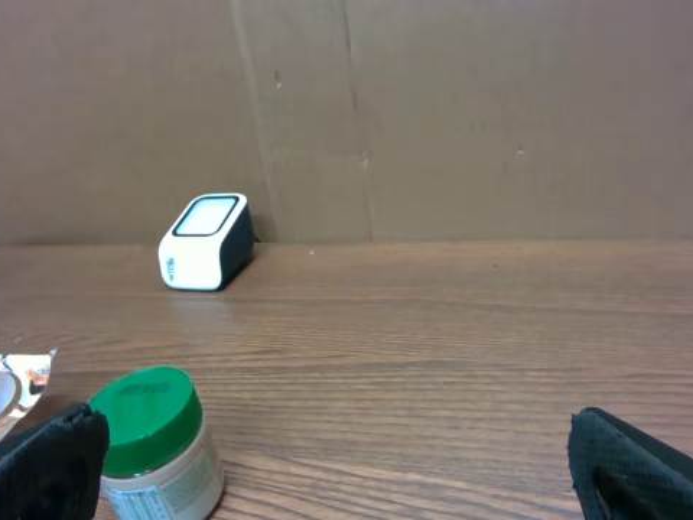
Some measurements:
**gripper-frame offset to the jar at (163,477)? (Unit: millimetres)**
left by 103, down by 148 and forward by 113

